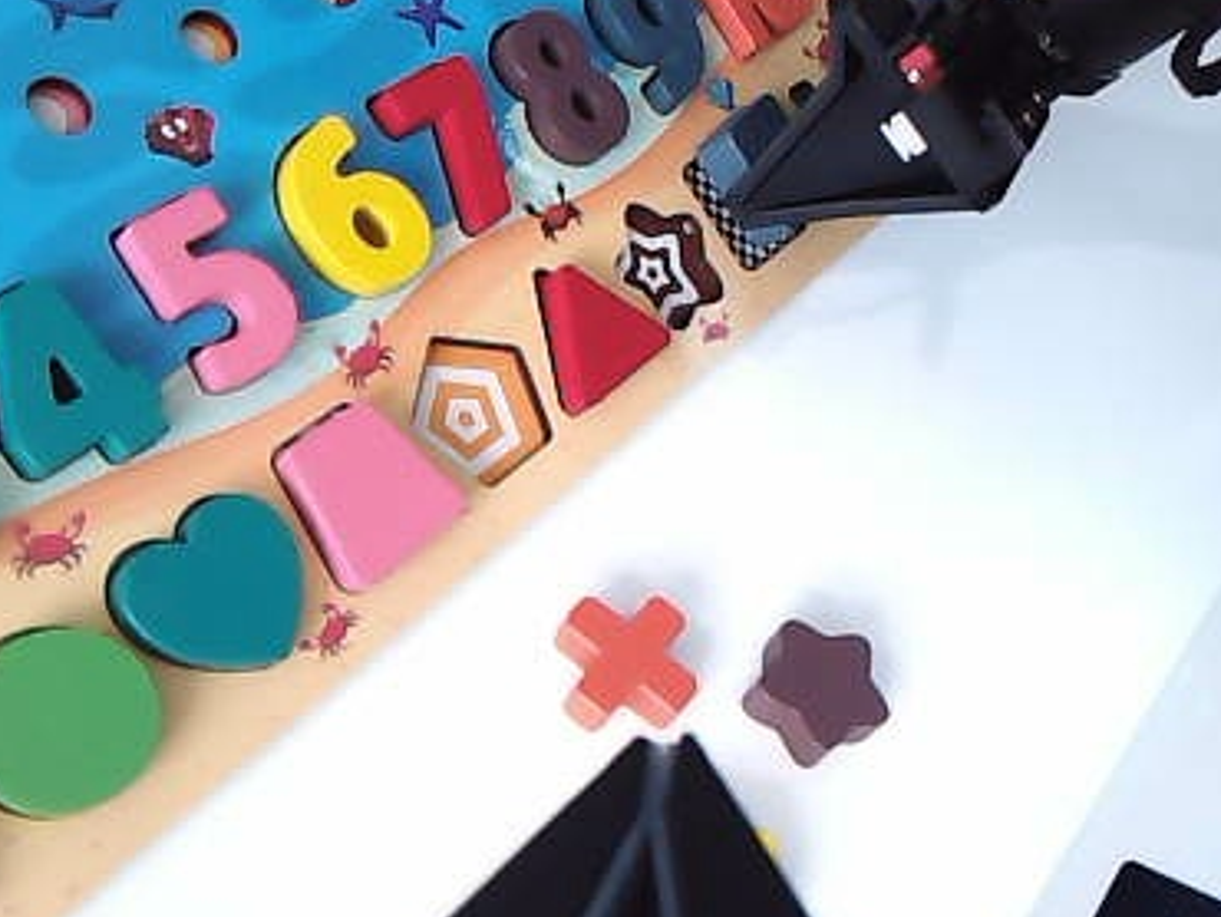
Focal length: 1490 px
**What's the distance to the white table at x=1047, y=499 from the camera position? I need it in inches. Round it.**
Its depth is about 20 in.

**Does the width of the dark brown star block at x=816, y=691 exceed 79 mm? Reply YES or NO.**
NO

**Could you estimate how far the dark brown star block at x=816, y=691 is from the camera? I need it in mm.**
The dark brown star block at x=816, y=691 sits about 406 mm away.

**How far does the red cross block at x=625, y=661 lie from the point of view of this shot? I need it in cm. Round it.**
The camera is 39 cm from the red cross block at x=625, y=661.

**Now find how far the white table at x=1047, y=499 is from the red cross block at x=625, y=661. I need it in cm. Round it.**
Around 18 cm, point to point.

